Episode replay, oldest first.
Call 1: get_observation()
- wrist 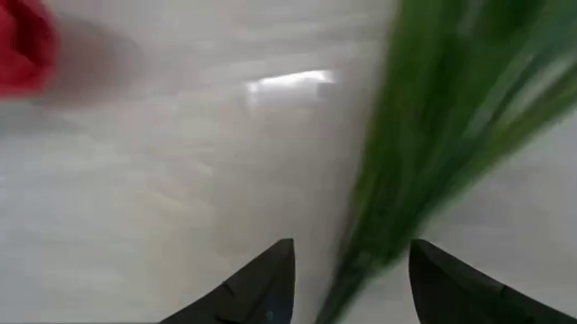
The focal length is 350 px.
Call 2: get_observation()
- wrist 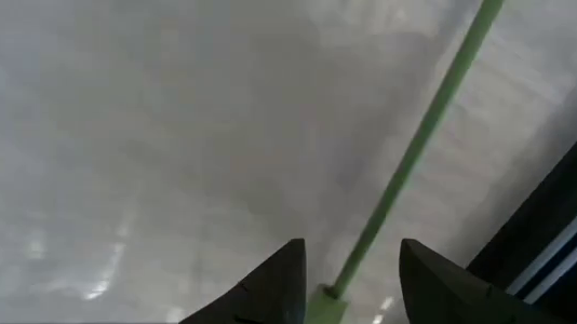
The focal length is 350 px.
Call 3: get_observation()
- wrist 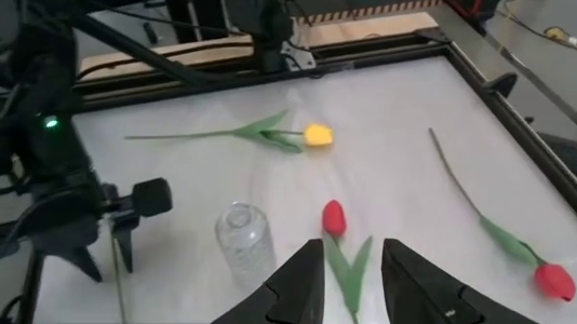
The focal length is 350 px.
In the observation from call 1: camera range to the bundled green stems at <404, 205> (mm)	117
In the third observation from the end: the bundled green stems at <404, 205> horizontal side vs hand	right
